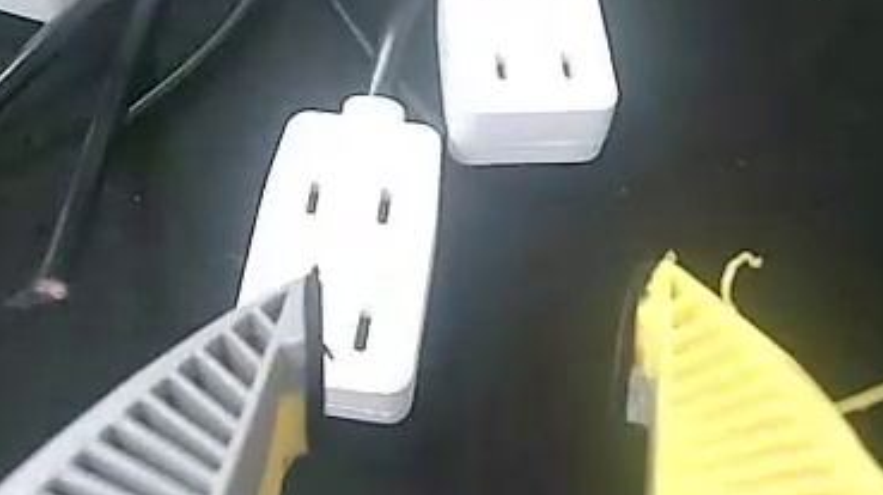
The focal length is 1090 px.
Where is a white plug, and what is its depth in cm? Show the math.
Pixel: (525, 56)
Edges: (438, 40), (605, 34)
Size in the image = √((605 - 438)² + (40 - 34)²) = 167 px
True size ≈ 3.1 cm
Distance = focal length · true size / size in the image = 1090 · 3.1 / 167 = 20.2 cm
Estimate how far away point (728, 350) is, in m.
0.109
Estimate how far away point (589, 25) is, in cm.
20.1
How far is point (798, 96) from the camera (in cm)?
22.3
